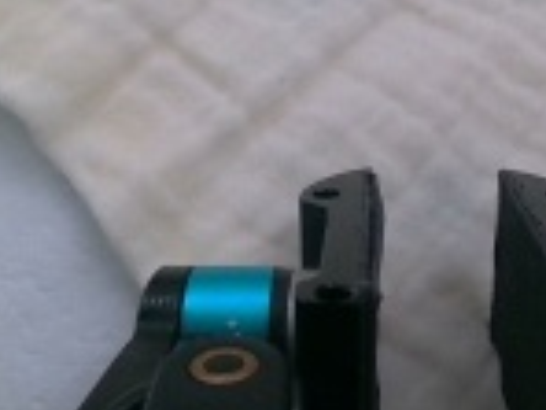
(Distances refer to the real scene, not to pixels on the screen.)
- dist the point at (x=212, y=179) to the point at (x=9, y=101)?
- 3.4 cm
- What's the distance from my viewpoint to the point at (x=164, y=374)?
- 6.8 cm
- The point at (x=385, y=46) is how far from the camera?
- 13.3 cm
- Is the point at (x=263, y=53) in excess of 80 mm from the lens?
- yes
